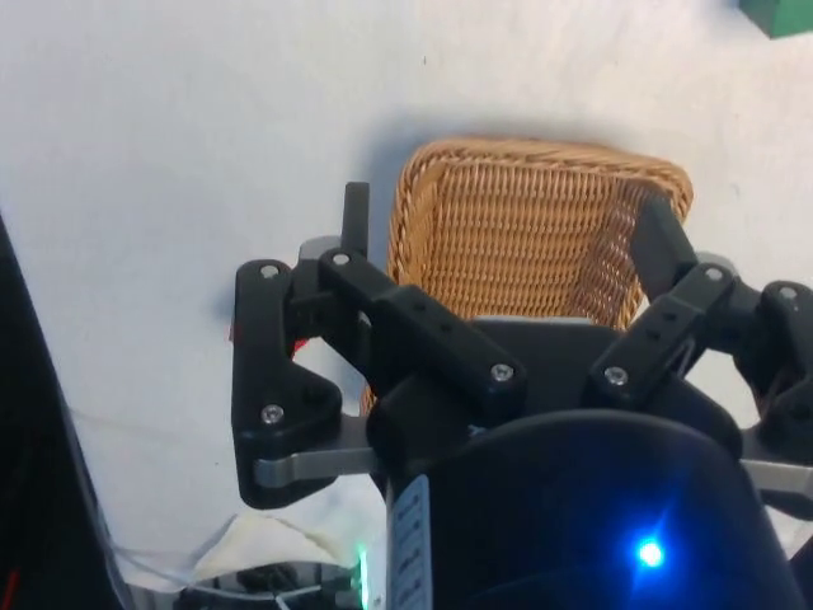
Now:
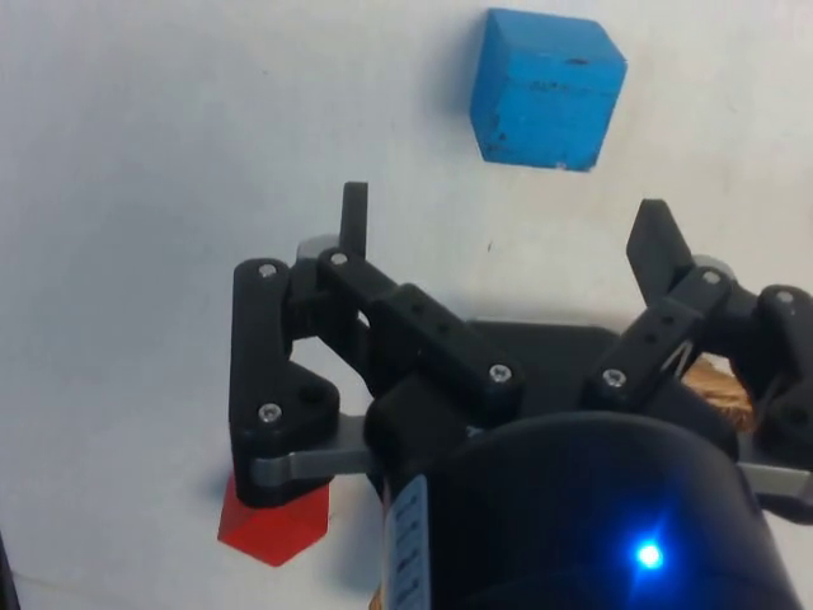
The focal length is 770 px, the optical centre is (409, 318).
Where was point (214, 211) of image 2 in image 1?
[190, 46]
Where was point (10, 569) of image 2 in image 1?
[64, 396]
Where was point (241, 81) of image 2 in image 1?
out of view
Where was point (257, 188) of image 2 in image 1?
[223, 22]
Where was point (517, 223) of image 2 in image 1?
[446, 38]
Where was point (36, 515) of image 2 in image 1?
[79, 341]
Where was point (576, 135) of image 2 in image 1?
out of view
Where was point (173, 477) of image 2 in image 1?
[188, 300]
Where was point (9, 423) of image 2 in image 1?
[48, 256]
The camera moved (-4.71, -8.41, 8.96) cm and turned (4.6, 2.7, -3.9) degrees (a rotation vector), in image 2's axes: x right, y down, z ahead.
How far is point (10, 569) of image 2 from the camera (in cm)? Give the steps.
In image 1: (64, 396)
Lens distortion: small
Corrected for the turn = (64, 396) rotated by (-4.6, -2.7, 3.9) degrees = (9, 436)
Shift in y = 436 - 569 = -133 px
Pixels from centre = 436 - 318 = 118 px
Depth = (focal length · move down - pixels from centre · move ahead) / shift = (770 · (-8.41) - 118 · 8.96) / (-133) = (-6475.7 - 1057.28) / (-133) = -7532.98 / (-133) = 56.6 cm
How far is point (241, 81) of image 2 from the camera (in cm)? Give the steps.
In image 1: out of view, so can't triangulate
Estimated depth ≈ 35.9 cm
